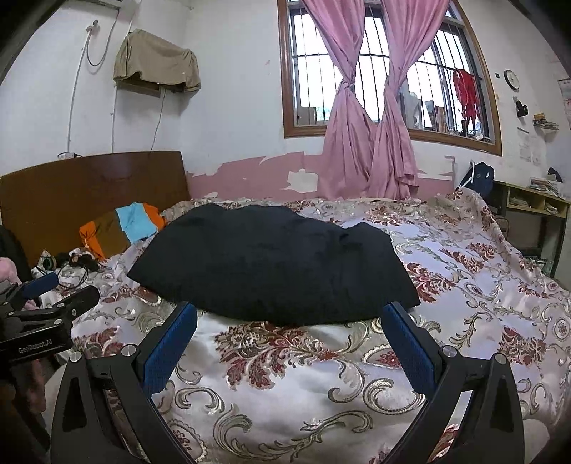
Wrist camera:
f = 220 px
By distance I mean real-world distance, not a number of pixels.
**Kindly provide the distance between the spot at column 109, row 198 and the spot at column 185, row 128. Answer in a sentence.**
distance from the spot at column 109, row 198 to the spot at column 185, row 128 is roughly 96.3 centimeters

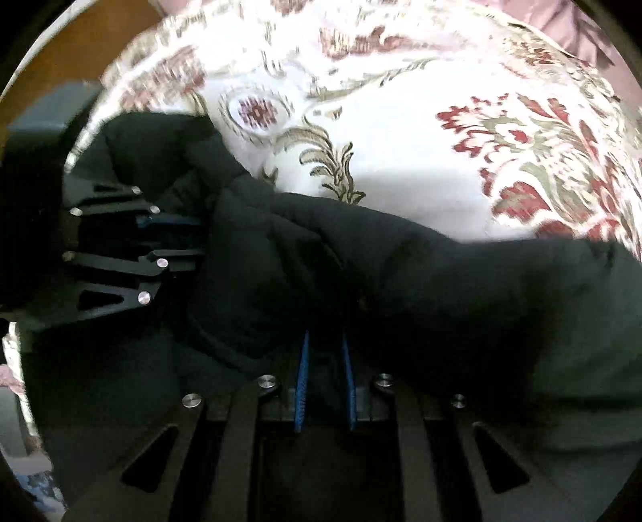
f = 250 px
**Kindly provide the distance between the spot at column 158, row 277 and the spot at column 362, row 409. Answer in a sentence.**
distance from the spot at column 158, row 277 to the spot at column 362, row 409 is roughly 11.2 centimeters

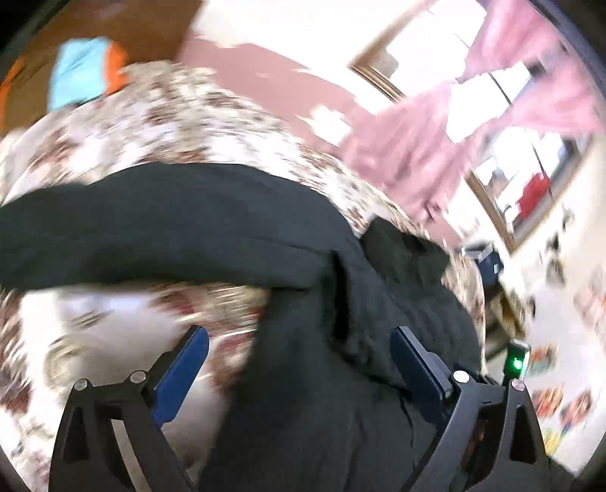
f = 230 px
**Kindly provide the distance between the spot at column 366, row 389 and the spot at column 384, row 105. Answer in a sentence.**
distance from the spot at column 366, row 389 to the spot at column 384, row 105 is roughly 119.6 centimeters

